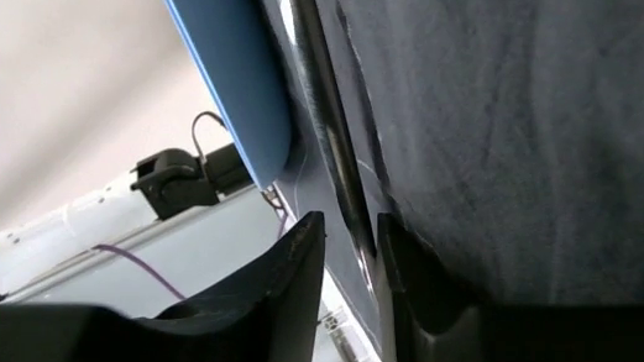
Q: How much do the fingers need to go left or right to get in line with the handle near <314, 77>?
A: Left by 6 millimetres.
